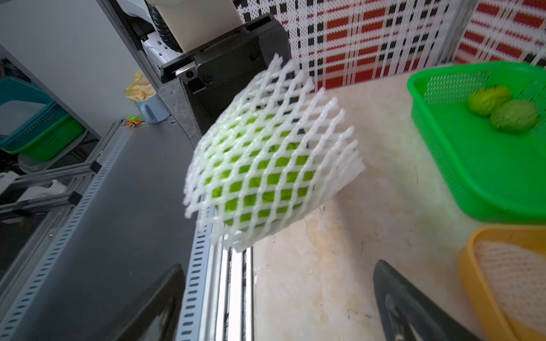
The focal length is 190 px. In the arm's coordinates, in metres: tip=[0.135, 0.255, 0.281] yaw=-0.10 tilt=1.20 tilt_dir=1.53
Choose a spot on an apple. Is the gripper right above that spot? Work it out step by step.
Apple: pixel (257, 180)
Going straight down, the gripper lands at: (299, 327)
Error right in the picture ≈ -0.004 m
Error up in the picture ≈ 0.031 m
Picture right, in the arm's axes = (cos(yaw), sin(yaw)) = (cos(-0.10), sin(-0.10)) = (0.995, -0.100)
Picture up, in the arm's axes = (-sin(yaw), cos(yaw)) = (0.100, 0.995)
Move = error right × picture right + error up × picture up = -0.004 × (0.995, -0.100) + 0.031 × (0.100, 0.995) = (-0.001, 0.031) m
New position = tip + move = (0.135, 0.255) + (-0.001, 0.031) = (0.134, 0.286) m
Length of the move = √((-0.001)² + 0.031²) = 0.031 m
Lined up (within 0.02 m)? 0.031 ≥ 0.02, so no
